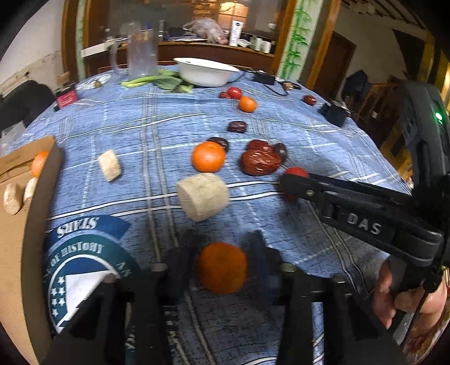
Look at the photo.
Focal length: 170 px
spatial distance the blue cloth @ (152,128) to the white bowl @ (197,71) (inches)	7
est. distance the tangerine @ (208,155) to the dark wrinkled date @ (255,162) (inches)	2
the dark wrinkled date @ (255,162) real width (inches)	1
farther from lens, the tangerine @ (208,155) or the white bowl @ (197,71)	white bowl
